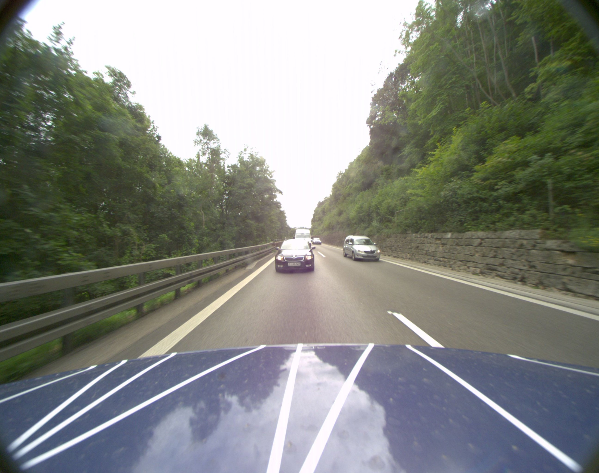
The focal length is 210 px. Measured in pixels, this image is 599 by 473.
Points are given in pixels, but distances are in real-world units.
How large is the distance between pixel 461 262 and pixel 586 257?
12.4 ft

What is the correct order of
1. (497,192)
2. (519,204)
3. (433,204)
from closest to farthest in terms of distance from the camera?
(519,204), (497,192), (433,204)

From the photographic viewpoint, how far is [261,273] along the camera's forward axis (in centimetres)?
992

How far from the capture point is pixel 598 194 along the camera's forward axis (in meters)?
5.40

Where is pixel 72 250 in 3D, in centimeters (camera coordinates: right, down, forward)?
(-832, 44, 767)

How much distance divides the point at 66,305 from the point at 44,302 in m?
0.50

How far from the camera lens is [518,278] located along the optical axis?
6.45m

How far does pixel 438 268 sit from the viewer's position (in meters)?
9.89

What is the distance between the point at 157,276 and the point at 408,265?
11426 mm

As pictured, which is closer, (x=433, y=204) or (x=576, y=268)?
(x=576, y=268)

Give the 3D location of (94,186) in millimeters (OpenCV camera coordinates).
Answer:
(-9607, -2408, 9788)

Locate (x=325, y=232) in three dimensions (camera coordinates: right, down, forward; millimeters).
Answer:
(7011, -1773, 60372)

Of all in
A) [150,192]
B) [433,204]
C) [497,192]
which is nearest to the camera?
[497,192]

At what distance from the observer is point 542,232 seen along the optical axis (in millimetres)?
6154

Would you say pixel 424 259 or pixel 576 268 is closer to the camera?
pixel 576 268

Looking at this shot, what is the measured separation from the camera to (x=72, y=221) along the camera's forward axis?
635 cm

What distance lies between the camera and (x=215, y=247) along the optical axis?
21.0 meters

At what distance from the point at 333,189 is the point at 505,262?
72682mm

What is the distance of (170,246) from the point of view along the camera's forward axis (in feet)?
46.4

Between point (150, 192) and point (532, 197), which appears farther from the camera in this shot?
point (150, 192)

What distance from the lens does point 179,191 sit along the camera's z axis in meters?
13.4

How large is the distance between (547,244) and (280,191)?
3849cm

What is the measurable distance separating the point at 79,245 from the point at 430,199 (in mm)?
16381
